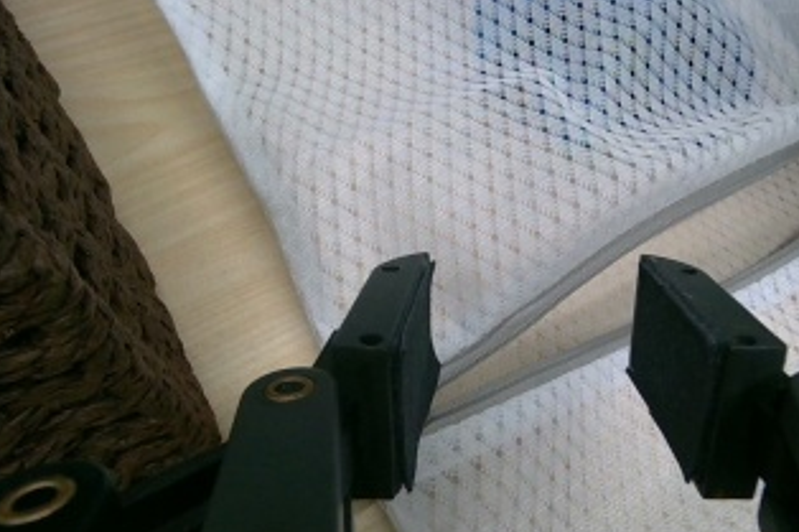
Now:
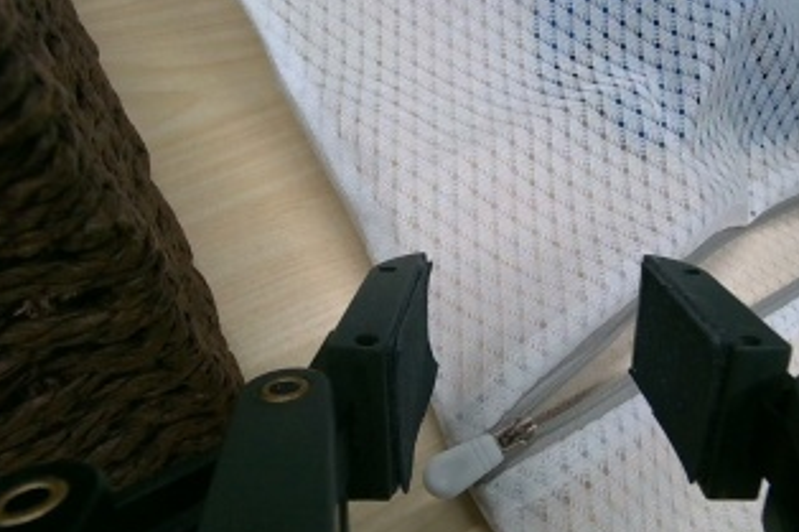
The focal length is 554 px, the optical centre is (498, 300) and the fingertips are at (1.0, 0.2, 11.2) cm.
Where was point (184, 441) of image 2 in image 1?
[147, 464]
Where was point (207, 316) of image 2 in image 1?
[165, 343]
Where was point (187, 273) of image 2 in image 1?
[142, 302]
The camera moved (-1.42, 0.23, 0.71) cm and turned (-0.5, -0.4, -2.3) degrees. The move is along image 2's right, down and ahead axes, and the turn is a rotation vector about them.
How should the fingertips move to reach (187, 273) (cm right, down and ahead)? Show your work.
Same point in image 1: (142, 302)
Lens distortion: small
Corrected for the turn = (142, 302) rotated by (0.5, 0.4, 2.3) degrees = (148, 283)
Parallax in x = 148 − 187 = -39 px
Pixels from centre = 148 − 498 = -350 px
Depth = (focal length × move right − pixels from centre × move ahead) ÷ parallax = (554 × (-1.42) − (-350) × 0.71) ÷ (-39) = (-786.68 − (-248.5)) ÷ (-39) = -538.18 ÷ (-39) = 13.8 cm
Right of the camera = (x − centre x) × depth ÷ focal length = (187 − 498) × 13.8 ÷ 554 = -7.7 cm
Down from the camera = (y − centre y) × depth ÷ focal length = (273 − 300) × 13.8 ÷ 554 = -0.7 cm
Offset = (right, down, depth) − fingertips = (-7.7, -0.7, 13.8) − (1.0, 0.2, 11.2) = (-8.7, -0.9, 2.6) cm
Between the fingers? no
